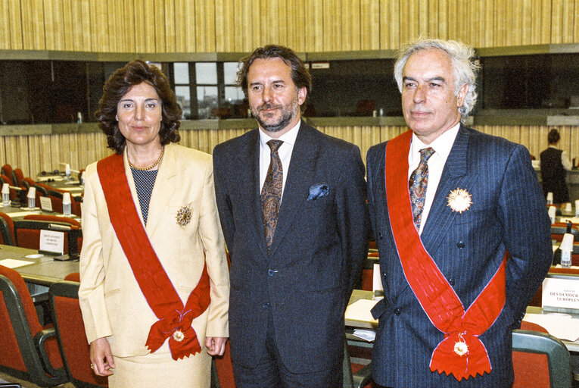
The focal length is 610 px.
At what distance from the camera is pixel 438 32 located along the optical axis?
44.4 ft

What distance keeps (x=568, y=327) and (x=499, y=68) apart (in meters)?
10.7

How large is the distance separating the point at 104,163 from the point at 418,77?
53.0 inches

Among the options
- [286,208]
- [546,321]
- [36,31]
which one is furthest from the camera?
[36,31]

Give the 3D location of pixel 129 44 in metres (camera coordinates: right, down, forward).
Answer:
(-3.71, -3.48, 14.13)

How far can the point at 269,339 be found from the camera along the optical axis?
2.34m

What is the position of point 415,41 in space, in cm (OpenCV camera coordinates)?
(45, -54, 214)

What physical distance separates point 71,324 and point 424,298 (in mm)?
1820

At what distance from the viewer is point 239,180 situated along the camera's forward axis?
2439 mm

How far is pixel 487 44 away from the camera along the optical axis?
1310 centimetres

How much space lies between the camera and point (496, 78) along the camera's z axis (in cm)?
1282

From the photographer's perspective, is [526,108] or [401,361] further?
[526,108]

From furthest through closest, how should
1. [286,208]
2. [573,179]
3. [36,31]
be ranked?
[36,31] > [573,179] > [286,208]

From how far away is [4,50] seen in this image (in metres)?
12.6

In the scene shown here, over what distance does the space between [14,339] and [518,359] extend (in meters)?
2.56

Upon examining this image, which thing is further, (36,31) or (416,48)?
(36,31)

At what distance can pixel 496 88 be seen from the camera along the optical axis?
12836 mm

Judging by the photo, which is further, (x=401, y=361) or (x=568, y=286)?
(x=568, y=286)

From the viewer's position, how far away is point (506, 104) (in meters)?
12.7

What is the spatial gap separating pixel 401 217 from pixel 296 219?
1.49 ft

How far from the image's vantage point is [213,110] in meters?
14.3

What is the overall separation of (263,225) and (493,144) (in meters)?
0.90

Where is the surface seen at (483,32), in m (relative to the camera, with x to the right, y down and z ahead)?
(4.19, -3.50, 13.15)
